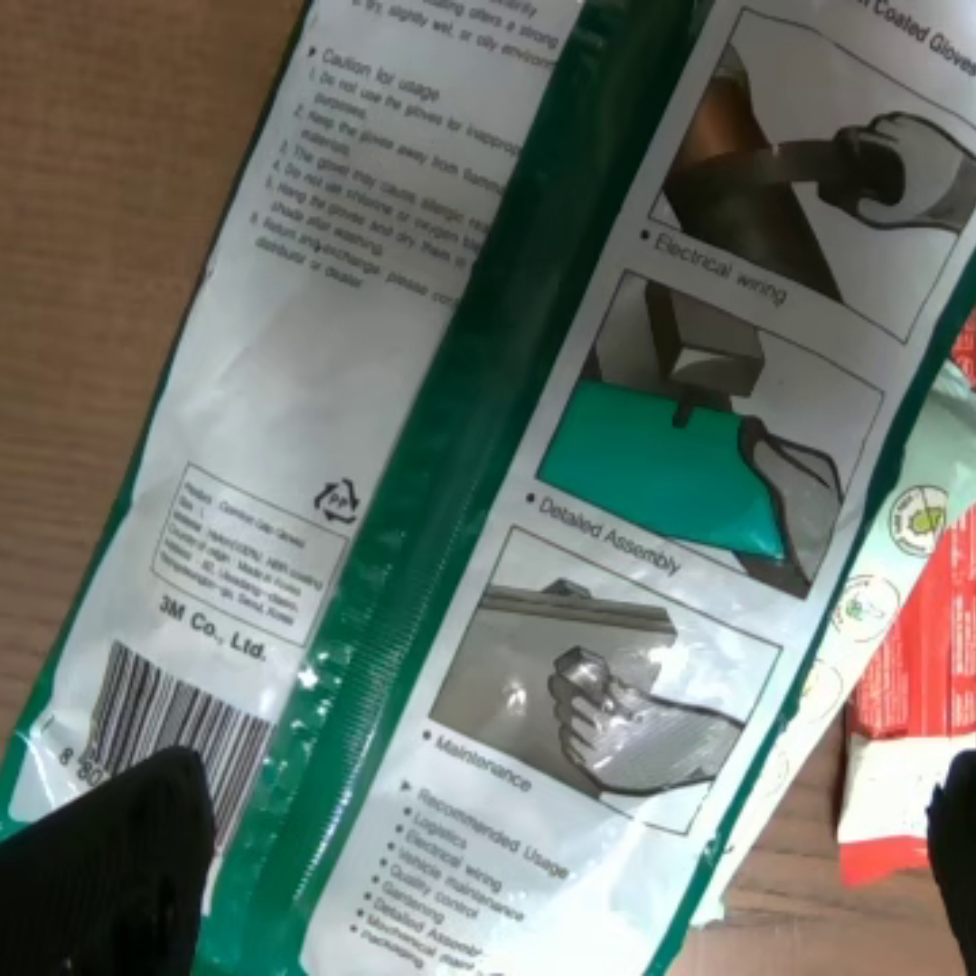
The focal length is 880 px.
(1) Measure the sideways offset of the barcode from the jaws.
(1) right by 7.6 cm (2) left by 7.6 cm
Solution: 2
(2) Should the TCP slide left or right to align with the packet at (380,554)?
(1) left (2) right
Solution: 1
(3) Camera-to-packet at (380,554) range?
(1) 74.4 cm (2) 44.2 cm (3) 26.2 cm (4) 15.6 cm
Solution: 4
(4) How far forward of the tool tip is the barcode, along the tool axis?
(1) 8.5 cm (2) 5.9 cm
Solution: 2
